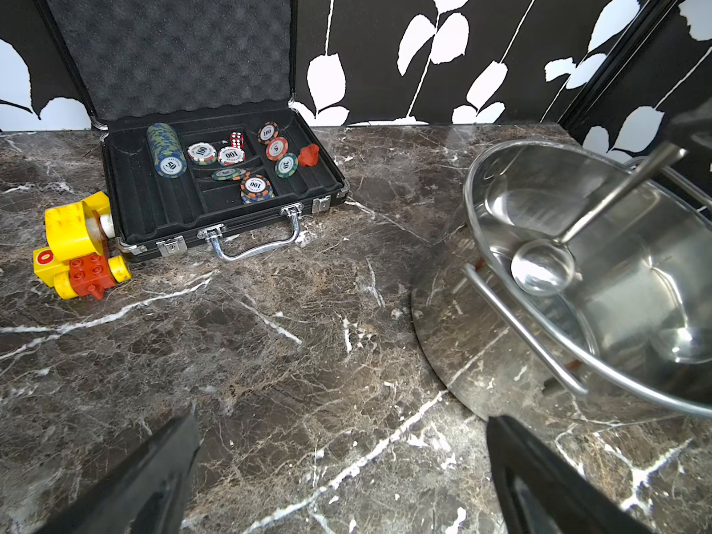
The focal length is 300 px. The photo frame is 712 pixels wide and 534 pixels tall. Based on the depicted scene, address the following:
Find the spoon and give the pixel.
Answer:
(543,273)

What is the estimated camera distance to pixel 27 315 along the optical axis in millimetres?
285

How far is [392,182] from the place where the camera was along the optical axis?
1.694 feet

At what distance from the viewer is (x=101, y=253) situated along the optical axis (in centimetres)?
30.1

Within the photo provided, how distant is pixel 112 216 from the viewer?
12.86 inches

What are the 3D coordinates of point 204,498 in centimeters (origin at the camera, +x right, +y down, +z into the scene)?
(-12.6, 17.9, 24.6)

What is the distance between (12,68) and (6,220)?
0.208 meters

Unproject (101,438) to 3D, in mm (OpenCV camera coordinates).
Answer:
(-220, 139, 250)

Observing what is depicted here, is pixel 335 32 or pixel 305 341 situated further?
pixel 335 32

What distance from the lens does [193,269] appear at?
35.2 centimetres

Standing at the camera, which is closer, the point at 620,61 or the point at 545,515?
the point at 545,515

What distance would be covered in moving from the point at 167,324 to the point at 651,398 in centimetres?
39.8

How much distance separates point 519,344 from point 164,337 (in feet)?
1.078

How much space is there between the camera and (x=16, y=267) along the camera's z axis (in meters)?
0.307

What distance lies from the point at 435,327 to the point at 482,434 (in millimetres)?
116

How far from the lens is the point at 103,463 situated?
0.242 m

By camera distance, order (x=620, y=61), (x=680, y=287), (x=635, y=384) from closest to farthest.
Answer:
(x=635, y=384), (x=680, y=287), (x=620, y=61)

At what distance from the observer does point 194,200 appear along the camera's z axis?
0.384 m
